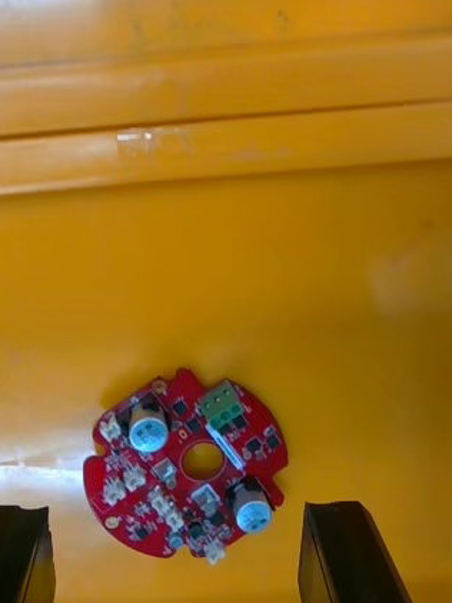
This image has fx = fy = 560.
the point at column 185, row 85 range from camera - 0.143 metres
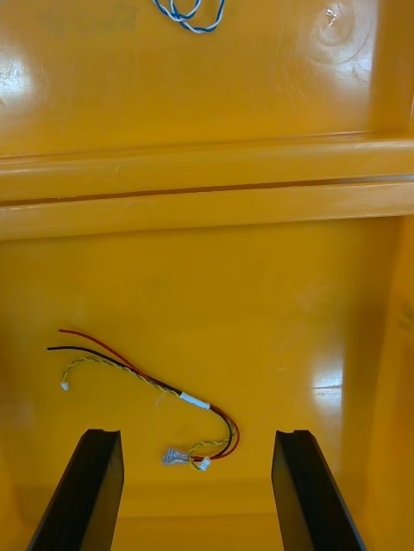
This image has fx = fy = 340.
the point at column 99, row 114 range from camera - 0.194 metres
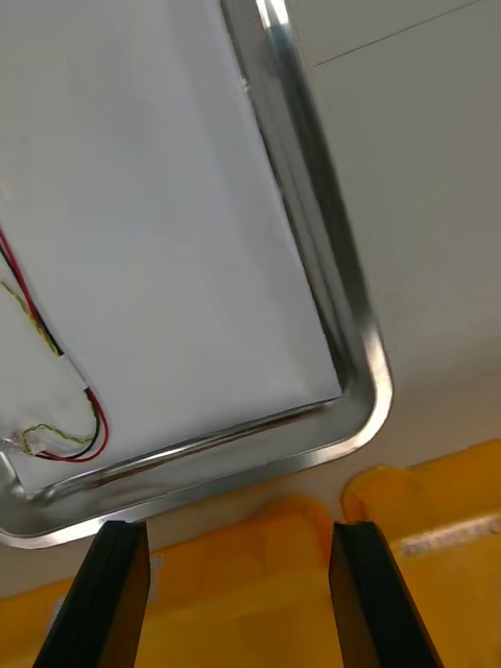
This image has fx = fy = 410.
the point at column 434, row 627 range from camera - 0.303 metres
